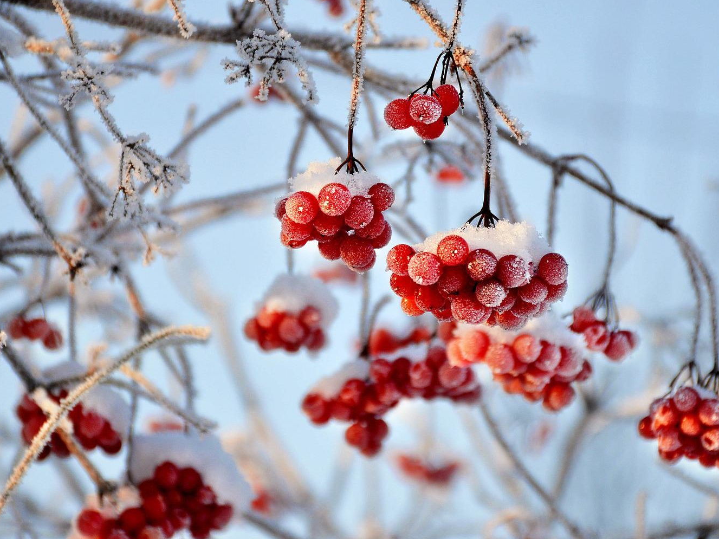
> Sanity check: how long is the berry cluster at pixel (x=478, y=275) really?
49 mm
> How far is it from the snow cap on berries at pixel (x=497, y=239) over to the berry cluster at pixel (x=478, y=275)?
14 mm
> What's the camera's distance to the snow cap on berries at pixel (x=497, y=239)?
251 mm
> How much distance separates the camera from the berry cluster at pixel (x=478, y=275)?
244 mm
